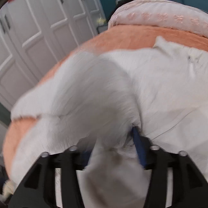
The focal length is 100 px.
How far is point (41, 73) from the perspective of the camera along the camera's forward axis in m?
0.928

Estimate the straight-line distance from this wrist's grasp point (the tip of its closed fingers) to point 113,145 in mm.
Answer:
24

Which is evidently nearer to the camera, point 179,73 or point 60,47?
point 179,73

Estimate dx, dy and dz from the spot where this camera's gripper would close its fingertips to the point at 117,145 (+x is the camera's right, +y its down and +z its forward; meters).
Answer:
(0.006, 0.024, 0.006)

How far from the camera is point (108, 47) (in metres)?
0.407

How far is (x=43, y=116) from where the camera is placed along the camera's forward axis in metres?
0.230

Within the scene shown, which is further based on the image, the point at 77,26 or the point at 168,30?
the point at 77,26

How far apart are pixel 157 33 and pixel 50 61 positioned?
1.113m

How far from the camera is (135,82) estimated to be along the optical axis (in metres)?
0.201

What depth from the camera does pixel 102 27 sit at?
4.322 ft

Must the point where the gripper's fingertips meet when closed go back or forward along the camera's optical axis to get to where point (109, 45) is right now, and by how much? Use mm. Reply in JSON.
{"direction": "forward", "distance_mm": 300}

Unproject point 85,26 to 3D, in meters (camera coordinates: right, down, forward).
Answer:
(-0.327, -1.226, 1.184)

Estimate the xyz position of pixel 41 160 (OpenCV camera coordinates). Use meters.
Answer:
(-0.058, 0.051, 0.065)

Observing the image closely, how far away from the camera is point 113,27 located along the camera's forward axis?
74.0cm

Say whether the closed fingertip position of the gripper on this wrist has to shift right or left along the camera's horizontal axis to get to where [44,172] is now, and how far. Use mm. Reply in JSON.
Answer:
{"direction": "left", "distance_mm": 61}

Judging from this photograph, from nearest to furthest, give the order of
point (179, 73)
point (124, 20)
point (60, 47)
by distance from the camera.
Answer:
point (179, 73), point (124, 20), point (60, 47)

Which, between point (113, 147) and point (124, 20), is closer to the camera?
point (113, 147)

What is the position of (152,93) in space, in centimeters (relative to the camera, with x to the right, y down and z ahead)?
(9.1, -2.0, 16.9)

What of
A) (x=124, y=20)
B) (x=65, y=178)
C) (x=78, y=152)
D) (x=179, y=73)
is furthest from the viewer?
(x=124, y=20)

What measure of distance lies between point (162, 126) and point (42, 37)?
1.292 m

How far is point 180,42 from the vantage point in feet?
1.012

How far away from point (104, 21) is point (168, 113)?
77.18 inches

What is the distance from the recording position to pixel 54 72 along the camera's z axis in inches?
15.96

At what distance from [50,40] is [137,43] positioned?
1056 millimetres

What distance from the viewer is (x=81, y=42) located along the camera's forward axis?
4.123ft

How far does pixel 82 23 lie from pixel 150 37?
1.288 meters

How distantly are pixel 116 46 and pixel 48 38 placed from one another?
3.234ft
